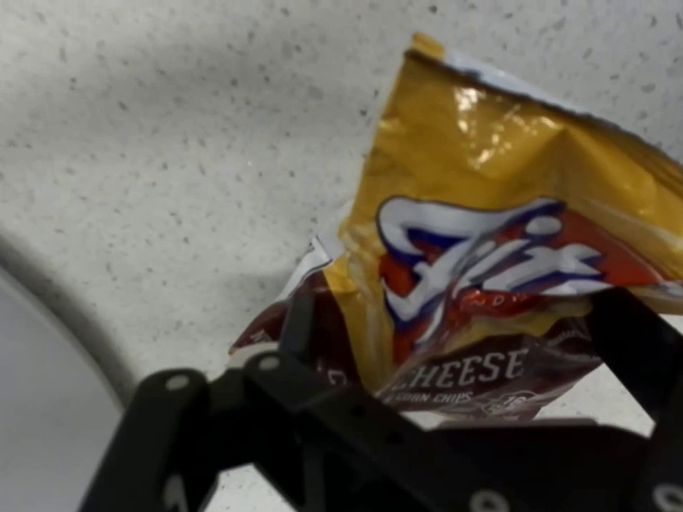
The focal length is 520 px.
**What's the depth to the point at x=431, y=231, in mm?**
Roughly 106 mm from the viewpoint.

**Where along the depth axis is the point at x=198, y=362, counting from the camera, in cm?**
Somewhere near 20.1 cm.

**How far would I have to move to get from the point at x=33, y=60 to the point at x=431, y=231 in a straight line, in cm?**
Estimated: 11.3 cm.

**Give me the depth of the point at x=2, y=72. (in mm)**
Maybe 140 mm.

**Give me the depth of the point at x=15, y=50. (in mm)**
I'd say 137 mm.

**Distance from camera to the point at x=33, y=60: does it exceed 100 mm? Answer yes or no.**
yes

